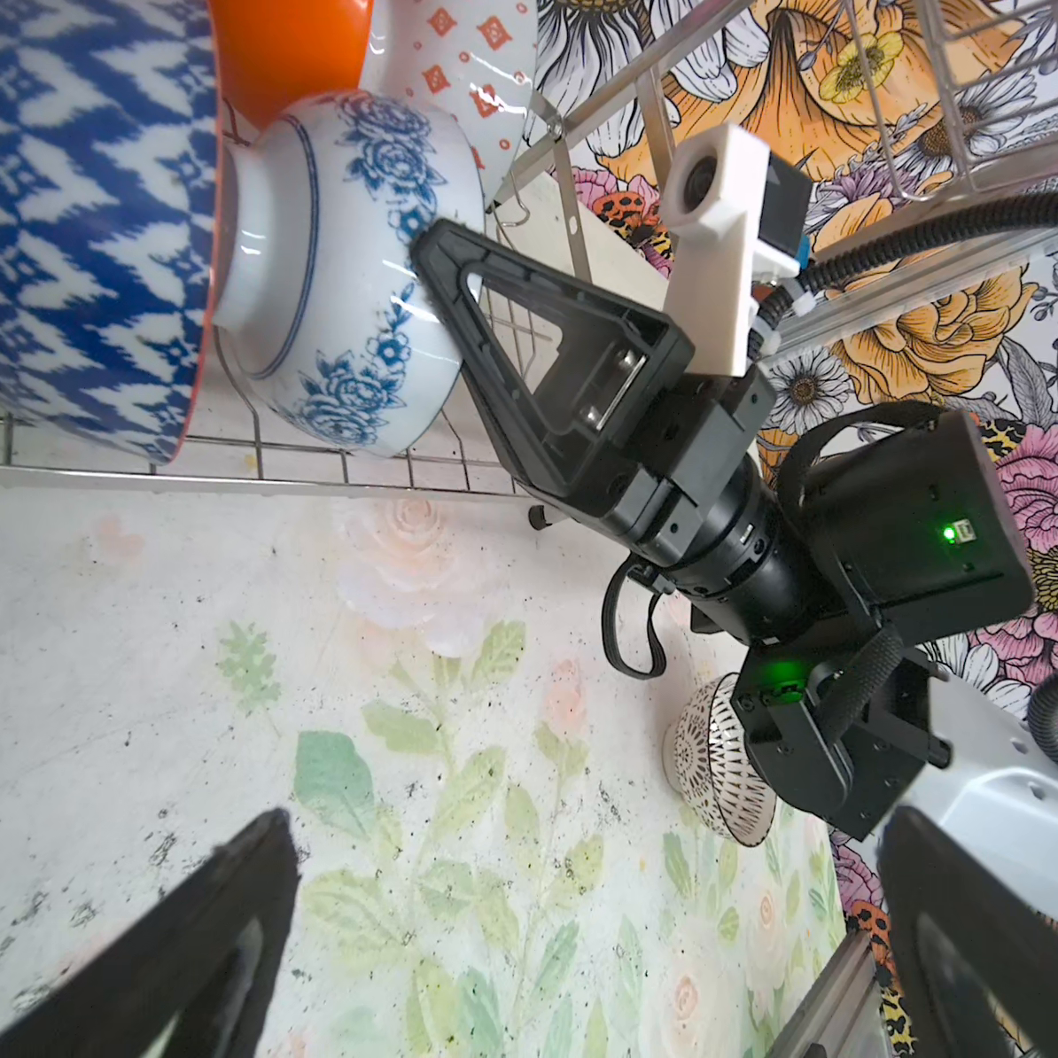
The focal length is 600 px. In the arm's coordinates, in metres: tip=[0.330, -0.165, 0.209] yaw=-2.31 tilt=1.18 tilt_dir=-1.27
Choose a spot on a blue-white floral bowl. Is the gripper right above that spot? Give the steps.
Blue-white floral bowl: at (73, 85)
Where the gripper would land: (136, 837)
Error right in the picture ≈ -0.091 m
Error up in the picture ≈ 0.121 m
Picture right, in the arm's axes = (cos(yaw), sin(yaw)) = (cos(-2.31), sin(-2.31)) = (-0.674, -0.739)
Picture up, in the arm's axes = (-sin(yaw), cos(yaw)) = (0.739, -0.674)
Move = error right × picture right + error up × picture up = -0.091 × (-0.674, -0.739) + 0.121 × (0.739, -0.674) = (0.151, -0.014) m
Goal = tip + move = (0.330, -0.165) + (0.151, -0.014) = (0.481, -0.179) m
Distance to move = √(0.151² + (-0.014)²) = 0.152 m
Lined up (within 0.02 m)? 0.152 ≥ 0.02, so no
